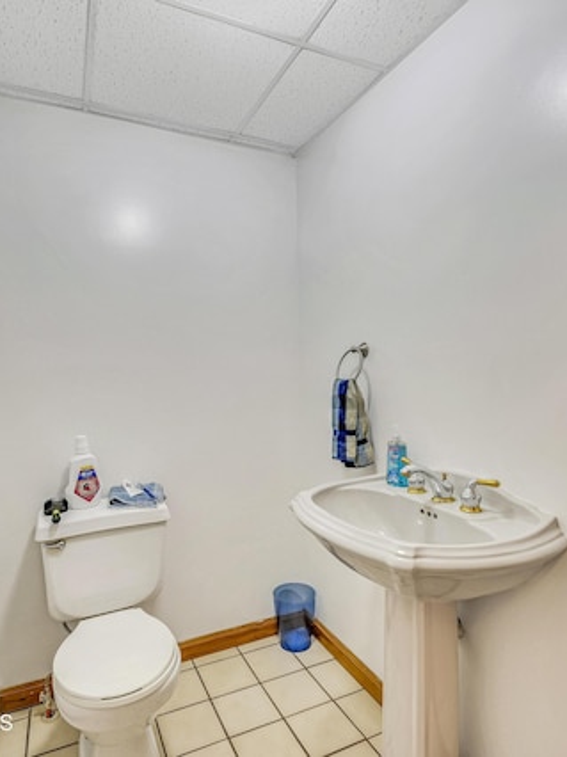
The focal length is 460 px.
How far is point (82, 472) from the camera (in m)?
1.747
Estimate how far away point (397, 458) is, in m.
1.561
